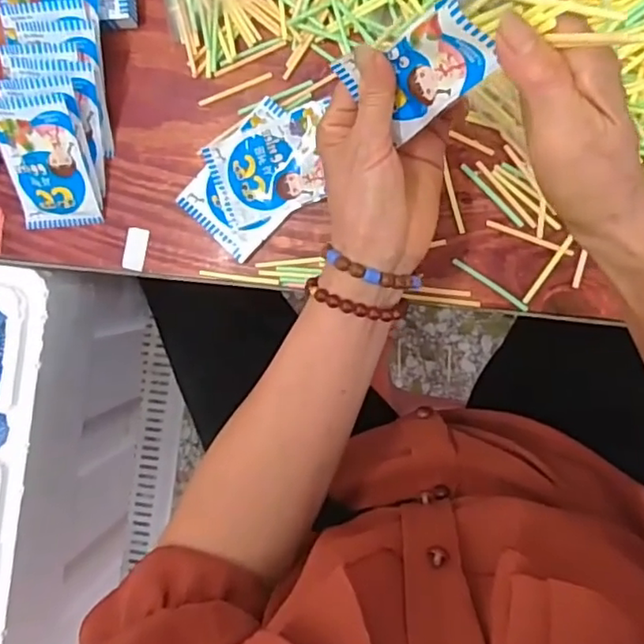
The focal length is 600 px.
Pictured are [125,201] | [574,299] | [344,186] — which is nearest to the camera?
[344,186]

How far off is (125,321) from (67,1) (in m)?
0.305

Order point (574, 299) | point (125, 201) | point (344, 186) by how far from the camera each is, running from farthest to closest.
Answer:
point (125, 201)
point (574, 299)
point (344, 186)

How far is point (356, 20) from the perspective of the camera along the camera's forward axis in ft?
1.386

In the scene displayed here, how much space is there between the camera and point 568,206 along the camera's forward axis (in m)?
0.272

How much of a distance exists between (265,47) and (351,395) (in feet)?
0.893

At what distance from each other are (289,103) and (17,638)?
46.0 centimetres

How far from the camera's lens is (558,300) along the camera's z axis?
430mm

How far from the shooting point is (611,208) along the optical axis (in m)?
0.265

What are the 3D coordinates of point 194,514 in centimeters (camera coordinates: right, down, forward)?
(-7.4, 10.8, 37.2)

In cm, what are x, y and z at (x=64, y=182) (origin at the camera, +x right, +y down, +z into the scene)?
(-19.8, -10.9, 45.1)

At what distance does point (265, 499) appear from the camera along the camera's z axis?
1.192 feet

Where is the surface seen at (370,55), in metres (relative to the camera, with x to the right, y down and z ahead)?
(0.025, -0.137, 0.292)

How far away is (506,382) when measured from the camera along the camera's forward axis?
638mm

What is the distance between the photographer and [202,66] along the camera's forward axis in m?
0.444

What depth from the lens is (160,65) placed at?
460mm

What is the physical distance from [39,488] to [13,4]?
0.379 metres

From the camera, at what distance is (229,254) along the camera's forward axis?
18.23 inches

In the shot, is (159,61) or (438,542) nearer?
(438,542)

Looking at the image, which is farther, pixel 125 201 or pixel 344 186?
pixel 125 201

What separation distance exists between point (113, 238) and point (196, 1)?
7.74 inches

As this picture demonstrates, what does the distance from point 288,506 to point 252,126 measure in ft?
0.854

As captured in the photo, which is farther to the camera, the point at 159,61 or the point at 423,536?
the point at 159,61
